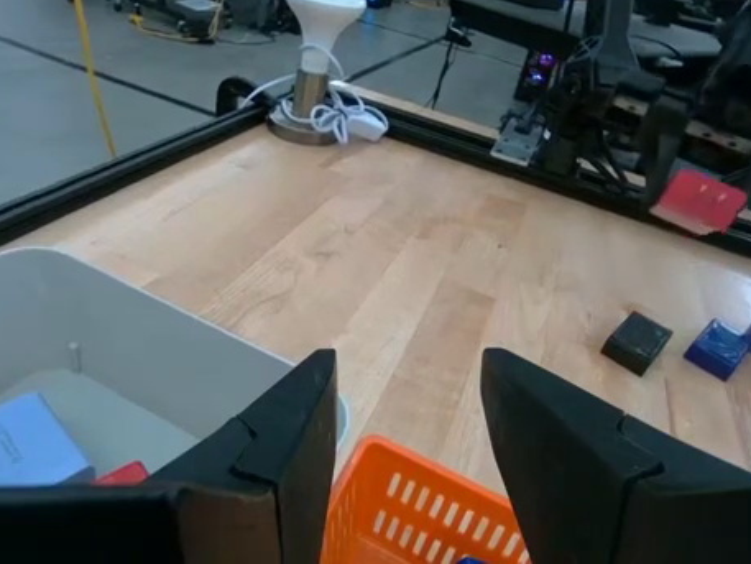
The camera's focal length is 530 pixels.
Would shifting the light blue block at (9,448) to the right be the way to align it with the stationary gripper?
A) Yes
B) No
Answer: A
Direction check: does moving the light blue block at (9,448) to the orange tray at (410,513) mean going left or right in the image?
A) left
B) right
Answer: B
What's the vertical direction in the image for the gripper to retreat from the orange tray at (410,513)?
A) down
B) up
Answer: B
